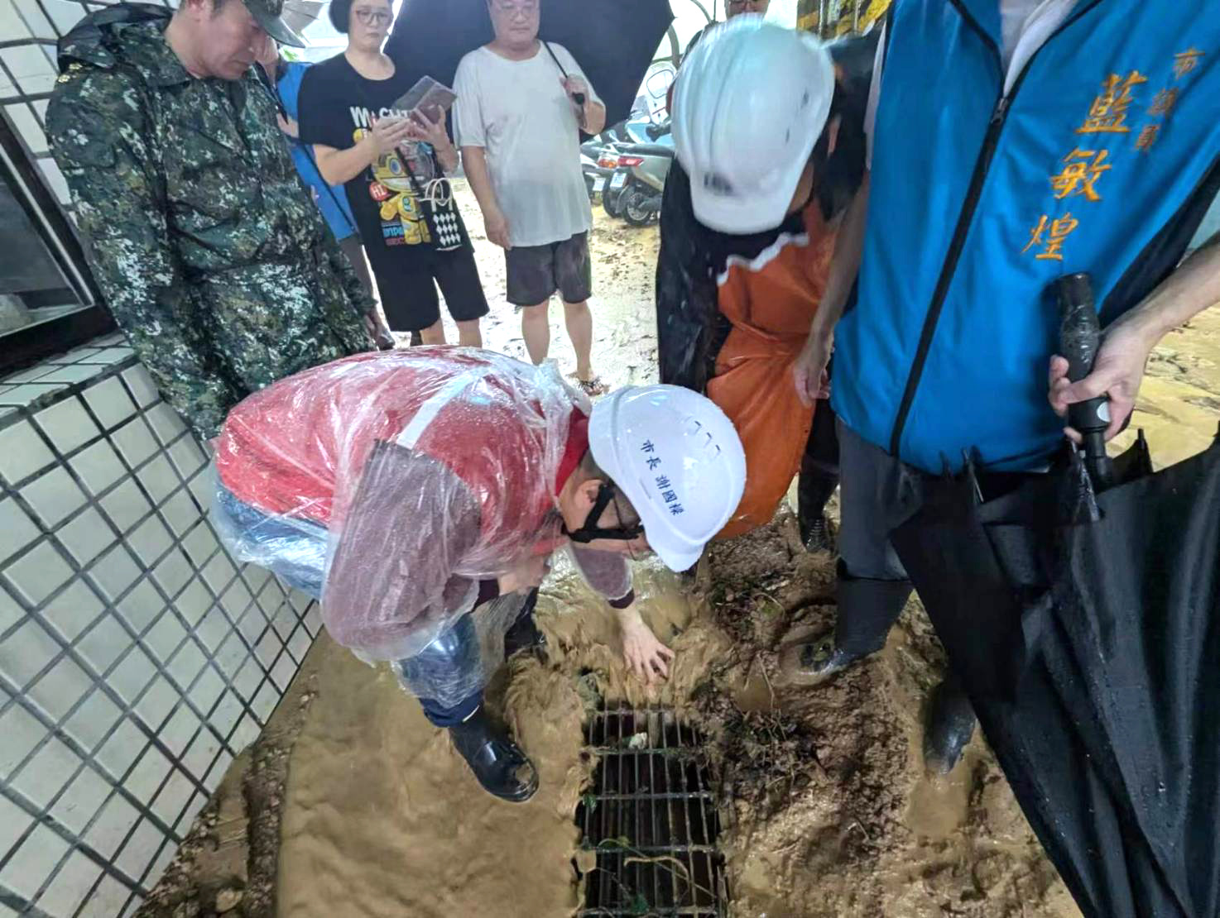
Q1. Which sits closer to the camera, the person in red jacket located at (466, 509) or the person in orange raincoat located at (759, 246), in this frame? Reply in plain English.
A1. The person in red jacket is nearer.

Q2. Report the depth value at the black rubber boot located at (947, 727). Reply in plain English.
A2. Maybe 4.6 ft.

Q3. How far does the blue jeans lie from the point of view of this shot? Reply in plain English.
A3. Looks like 4.2 ft.

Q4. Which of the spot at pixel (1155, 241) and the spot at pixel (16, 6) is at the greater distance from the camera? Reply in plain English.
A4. The spot at pixel (16, 6).

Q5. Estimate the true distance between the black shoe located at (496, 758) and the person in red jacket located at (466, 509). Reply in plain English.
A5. About 2.3 ft.

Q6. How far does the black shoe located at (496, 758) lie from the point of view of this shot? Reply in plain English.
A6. It's 4.7 ft away.

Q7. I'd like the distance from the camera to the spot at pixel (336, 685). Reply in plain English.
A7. Maybe 5.5 ft.

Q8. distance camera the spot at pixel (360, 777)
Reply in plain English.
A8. That's 4.9 ft.

